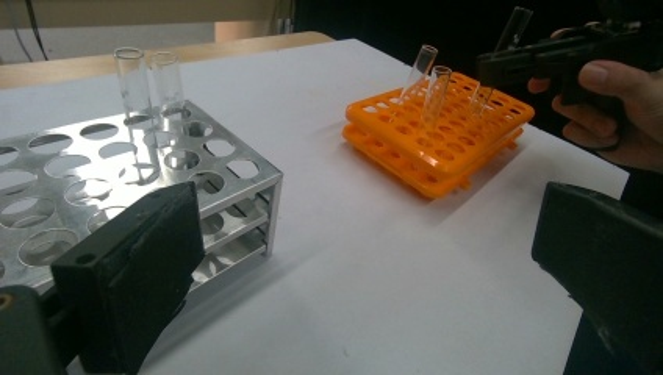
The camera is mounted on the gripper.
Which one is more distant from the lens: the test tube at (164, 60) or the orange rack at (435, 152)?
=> Looks like the orange rack.
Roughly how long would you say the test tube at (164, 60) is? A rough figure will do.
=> 4 centimeters.
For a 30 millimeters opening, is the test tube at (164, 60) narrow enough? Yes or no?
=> yes
